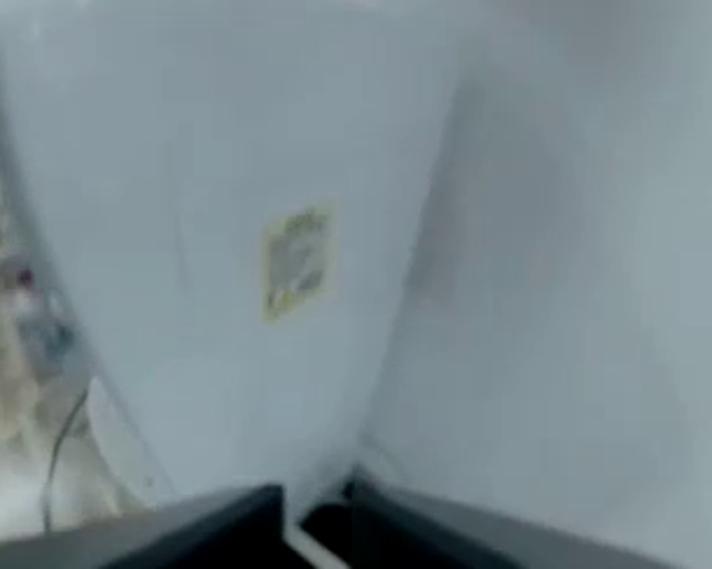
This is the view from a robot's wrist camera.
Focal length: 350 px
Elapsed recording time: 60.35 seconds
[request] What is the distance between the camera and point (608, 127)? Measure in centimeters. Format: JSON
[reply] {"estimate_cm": 21.5}
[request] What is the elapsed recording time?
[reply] The elapsed recording time is 60.35 seconds.
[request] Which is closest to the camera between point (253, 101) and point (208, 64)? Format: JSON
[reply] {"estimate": "point (208, 64)"}
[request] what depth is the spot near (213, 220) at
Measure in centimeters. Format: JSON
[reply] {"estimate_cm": 14.3}
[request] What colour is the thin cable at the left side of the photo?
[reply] The thin cable is dark, close to black.
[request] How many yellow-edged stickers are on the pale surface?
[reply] There is one yellow-edged sticker.
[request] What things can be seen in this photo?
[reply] In view are large pale white-grey surfaces, a small label, a thin cable, blurry clutter at the left, and dark gripper fingers at the bottom.
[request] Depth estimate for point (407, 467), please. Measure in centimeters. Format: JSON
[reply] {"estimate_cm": 49.8}
